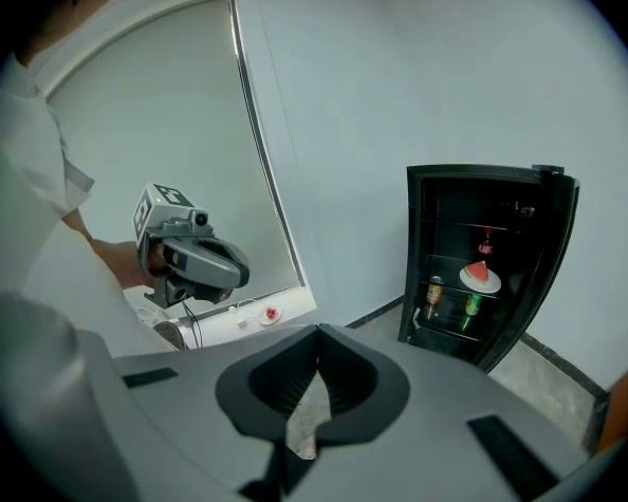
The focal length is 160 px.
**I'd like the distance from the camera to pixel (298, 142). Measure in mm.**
Roughly 620 millimetres.

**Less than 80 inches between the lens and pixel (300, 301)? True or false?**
True

